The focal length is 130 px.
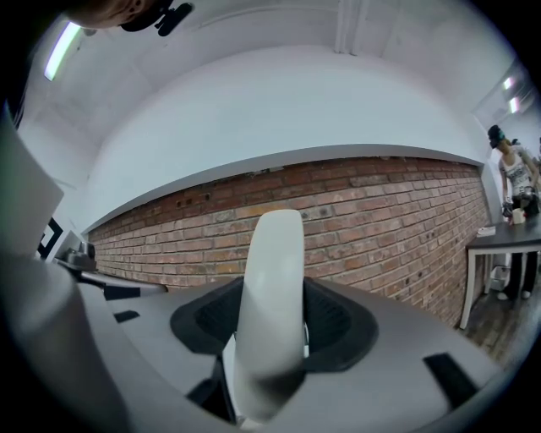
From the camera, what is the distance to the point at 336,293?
6.2 centimetres

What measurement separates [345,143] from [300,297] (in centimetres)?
55.9

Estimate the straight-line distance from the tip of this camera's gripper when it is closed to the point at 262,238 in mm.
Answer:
34

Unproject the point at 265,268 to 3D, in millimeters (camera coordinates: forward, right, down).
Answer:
(94, -6, 40)

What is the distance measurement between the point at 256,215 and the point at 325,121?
51.9cm

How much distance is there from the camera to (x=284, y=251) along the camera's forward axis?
10.1cm

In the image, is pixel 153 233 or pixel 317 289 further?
pixel 153 233

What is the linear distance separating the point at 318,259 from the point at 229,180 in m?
0.550

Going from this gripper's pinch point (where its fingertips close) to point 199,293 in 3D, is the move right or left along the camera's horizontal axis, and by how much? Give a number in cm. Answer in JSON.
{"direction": "left", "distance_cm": 3.2}

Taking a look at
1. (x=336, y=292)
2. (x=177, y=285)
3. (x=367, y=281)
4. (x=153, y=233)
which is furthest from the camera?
(x=153, y=233)

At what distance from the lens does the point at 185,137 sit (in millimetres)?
546

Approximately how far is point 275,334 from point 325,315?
0.039 meters

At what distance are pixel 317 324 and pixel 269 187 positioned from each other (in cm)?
55.1

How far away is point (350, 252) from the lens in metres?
0.482

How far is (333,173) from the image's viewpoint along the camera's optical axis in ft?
1.820

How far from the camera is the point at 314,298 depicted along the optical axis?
0.247ft

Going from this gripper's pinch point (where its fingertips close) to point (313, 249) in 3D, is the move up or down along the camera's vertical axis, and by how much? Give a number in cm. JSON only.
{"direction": "down", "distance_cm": 8.6}

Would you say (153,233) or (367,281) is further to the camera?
(153,233)

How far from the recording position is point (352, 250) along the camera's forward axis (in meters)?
0.481

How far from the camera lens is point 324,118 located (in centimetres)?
46.3

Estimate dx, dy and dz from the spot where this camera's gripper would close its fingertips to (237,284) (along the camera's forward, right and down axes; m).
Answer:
(-0.022, -0.018, -0.004)

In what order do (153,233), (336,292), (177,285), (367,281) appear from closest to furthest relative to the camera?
(336,292), (367,281), (177,285), (153,233)

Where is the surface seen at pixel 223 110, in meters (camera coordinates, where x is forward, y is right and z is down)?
(0.550, -0.264, -0.572)

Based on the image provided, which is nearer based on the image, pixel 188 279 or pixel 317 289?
pixel 317 289

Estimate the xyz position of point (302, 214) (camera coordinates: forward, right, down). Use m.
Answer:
(0.537, 0.127, -0.008)

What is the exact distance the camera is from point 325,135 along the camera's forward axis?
44.4 centimetres

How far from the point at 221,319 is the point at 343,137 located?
0.624m
